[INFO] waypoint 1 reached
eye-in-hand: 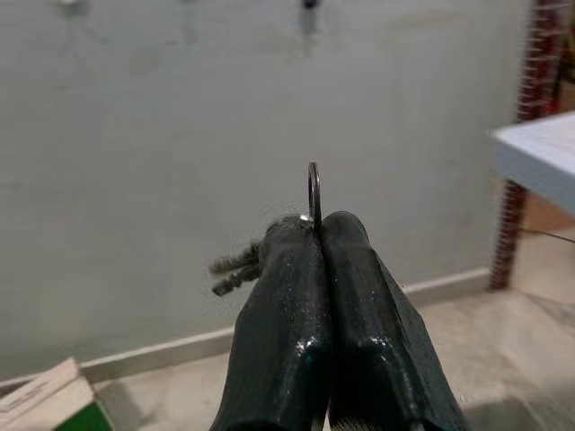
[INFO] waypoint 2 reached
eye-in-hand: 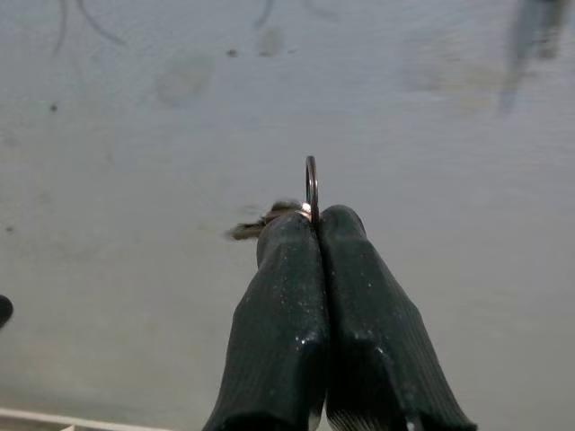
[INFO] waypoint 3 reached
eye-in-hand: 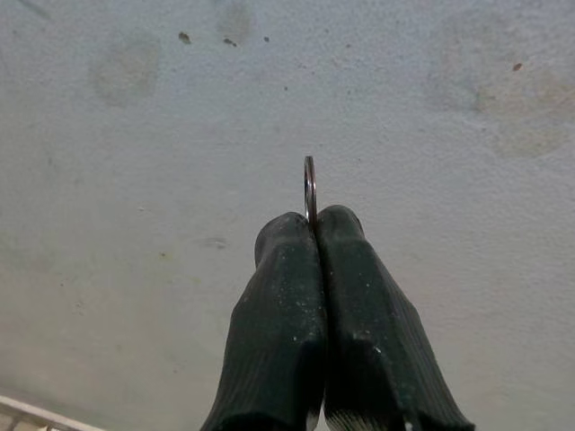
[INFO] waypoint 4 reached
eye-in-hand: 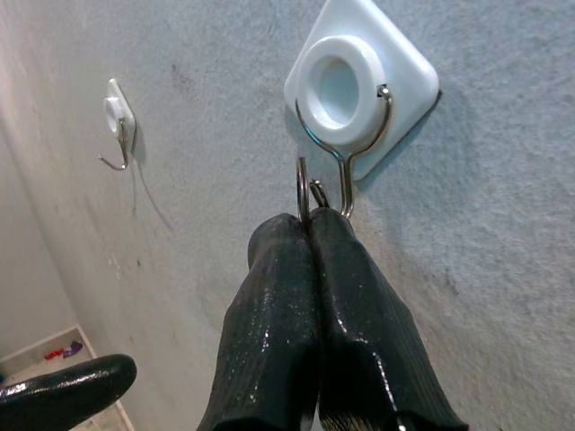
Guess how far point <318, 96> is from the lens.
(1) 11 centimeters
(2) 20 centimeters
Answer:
(1) 11 centimeters
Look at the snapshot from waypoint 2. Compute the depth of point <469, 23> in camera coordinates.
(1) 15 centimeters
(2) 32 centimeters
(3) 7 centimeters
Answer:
(2) 32 centimeters
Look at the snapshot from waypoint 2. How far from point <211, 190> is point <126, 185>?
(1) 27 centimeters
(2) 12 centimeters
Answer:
(2) 12 centimeters
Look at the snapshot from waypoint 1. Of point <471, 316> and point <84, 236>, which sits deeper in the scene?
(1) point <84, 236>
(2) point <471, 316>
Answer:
(2) point <471, 316>
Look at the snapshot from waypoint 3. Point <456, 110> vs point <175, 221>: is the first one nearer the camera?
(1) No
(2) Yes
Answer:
(2) Yes
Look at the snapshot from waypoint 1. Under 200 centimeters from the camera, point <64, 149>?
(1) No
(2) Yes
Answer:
(2) Yes
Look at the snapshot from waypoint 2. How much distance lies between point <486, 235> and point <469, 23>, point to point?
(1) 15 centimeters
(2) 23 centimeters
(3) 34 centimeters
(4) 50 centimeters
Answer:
(2) 23 centimeters
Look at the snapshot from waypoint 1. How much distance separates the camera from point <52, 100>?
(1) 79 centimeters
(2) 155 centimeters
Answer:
(1) 79 centimeters
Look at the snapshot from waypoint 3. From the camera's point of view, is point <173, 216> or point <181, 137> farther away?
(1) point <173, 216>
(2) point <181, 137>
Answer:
(1) point <173, 216>
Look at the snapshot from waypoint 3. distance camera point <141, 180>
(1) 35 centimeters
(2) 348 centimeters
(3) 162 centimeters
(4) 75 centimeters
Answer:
(1) 35 centimeters
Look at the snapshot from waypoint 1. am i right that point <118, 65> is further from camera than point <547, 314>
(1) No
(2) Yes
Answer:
(1) No
